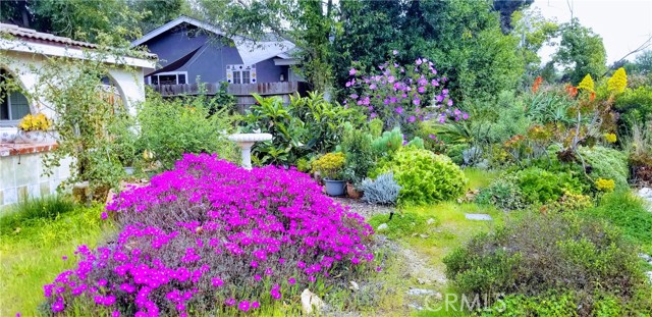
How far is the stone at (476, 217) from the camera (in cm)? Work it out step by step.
Edges: (465, 217), (491, 217)
Physical size ≈ 30.1 cm
Size in pixels = 491 - 465 = 26 px
Focal length ≈ 470 px
Depth = focal length × physical size / size in pixels = 470 × 30.1 / 26 = 544.1 cm
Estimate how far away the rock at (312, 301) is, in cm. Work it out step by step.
Edges: (307, 288), (307, 314)
Physical size ≈ 16.0 cm
Size in pixels = 314 - 288 = 26 px
Depth = focal length × physical size / size in pixels = 470 × 16.0 / 26 = 289.2 cm
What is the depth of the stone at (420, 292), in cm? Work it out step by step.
Edges: (406, 292), (436, 292)
Physical size ≈ 20.8 cm
Size in pixels = 436 - 406 = 30 px
Depth = focal length × physical size / size in pixels = 470 × 20.8 / 30 = 325.9 cm
